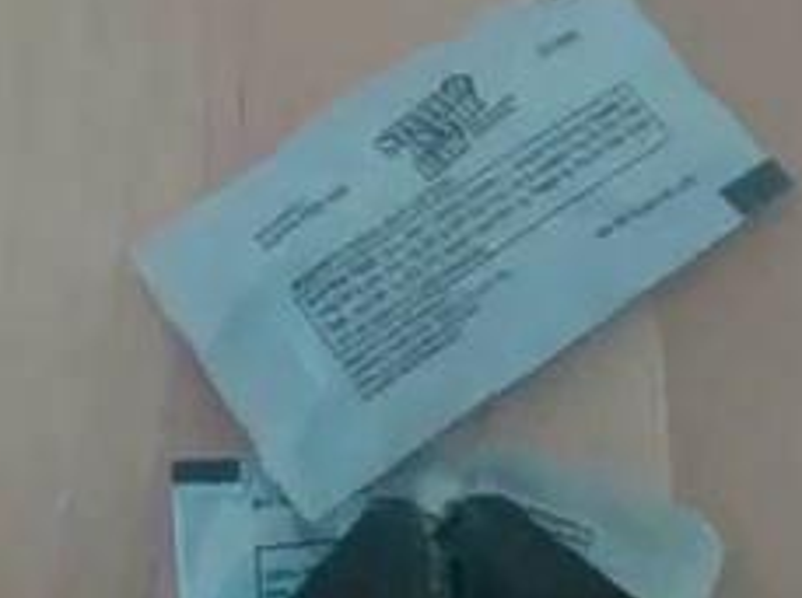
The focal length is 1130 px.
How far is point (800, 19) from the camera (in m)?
0.116
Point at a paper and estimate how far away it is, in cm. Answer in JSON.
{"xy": [516, 180], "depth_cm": 11.1}
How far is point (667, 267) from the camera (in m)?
0.109
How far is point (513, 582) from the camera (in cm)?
8.5
